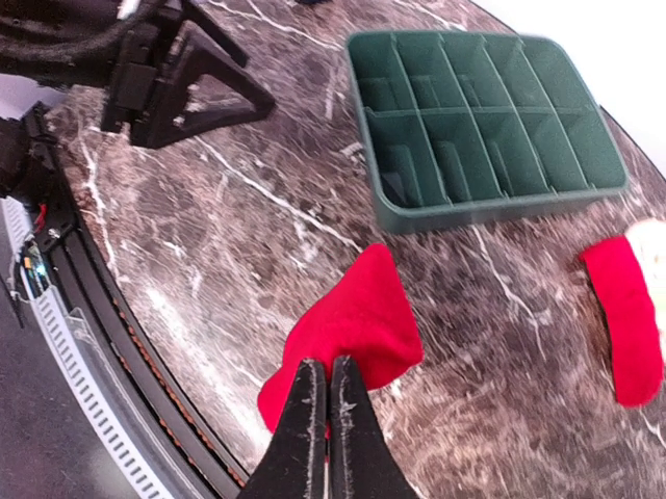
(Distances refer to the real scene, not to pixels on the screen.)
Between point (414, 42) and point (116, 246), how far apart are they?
1.424 ft

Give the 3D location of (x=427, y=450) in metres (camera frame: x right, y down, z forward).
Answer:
(0.104, 0.199, 0.306)

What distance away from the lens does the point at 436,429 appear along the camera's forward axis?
1.024 ft

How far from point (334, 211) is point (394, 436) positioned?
24.1 cm

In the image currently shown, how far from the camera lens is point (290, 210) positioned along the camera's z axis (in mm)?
382

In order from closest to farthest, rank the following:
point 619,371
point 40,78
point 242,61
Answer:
point 40,78 < point 242,61 < point 619,371

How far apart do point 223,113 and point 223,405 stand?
0.273 m

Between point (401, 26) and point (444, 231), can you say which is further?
point (401, 26)

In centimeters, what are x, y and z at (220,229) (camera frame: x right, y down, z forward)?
(-11.2, -2.3, 37.9)

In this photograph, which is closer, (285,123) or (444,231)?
(444,231)

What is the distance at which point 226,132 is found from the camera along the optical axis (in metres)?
0.415

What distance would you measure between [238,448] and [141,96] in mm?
319

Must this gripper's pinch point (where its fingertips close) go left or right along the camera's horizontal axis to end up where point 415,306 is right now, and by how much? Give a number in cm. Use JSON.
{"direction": "right", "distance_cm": 9.3}

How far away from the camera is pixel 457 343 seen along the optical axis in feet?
1.105

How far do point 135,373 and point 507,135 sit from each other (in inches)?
19.58

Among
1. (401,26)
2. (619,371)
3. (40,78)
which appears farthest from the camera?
(401,26)

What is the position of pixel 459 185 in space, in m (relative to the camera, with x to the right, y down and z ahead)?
(0.156, -0.074, 0.383)

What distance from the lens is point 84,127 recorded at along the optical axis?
1.424 ft

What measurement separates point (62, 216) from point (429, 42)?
1.688ft

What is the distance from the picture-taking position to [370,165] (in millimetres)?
303

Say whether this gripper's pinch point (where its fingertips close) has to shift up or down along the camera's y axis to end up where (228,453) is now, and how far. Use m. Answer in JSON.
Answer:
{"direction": "down", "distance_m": 0.174}

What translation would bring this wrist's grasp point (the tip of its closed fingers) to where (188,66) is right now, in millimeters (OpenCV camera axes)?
(-66, -119, 67)

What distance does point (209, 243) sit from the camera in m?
0.374

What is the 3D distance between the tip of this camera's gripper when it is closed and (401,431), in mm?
286

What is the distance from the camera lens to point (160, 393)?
12.93 inches

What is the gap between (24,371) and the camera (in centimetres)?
32.9
